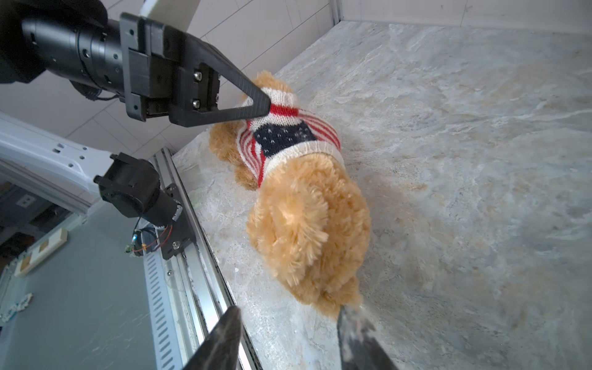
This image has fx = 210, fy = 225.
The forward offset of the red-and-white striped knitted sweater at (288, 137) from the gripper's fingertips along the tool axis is 12.0 cm.
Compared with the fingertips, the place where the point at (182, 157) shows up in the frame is higher.
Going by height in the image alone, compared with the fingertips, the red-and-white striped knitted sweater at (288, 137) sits higher.
